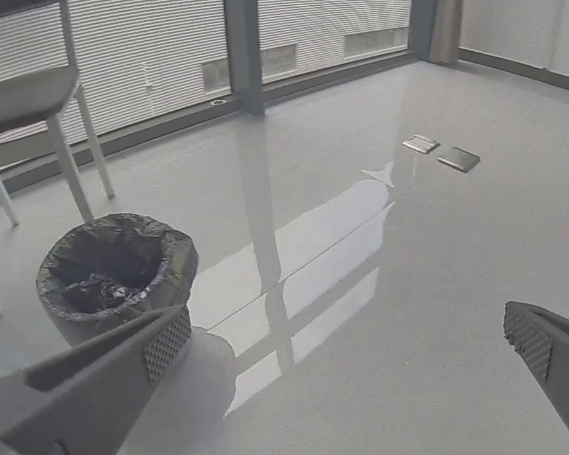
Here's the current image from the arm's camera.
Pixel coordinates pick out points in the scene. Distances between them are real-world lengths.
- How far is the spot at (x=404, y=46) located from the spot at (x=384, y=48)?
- Straight line: 9.7 in.
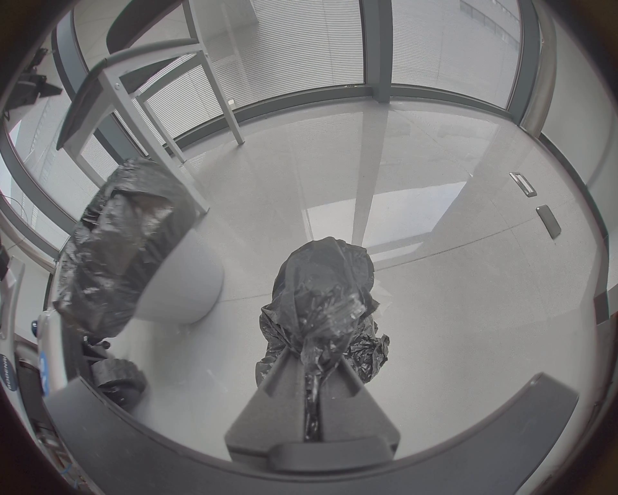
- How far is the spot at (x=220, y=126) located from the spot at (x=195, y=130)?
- Straight line: 6.0 in.
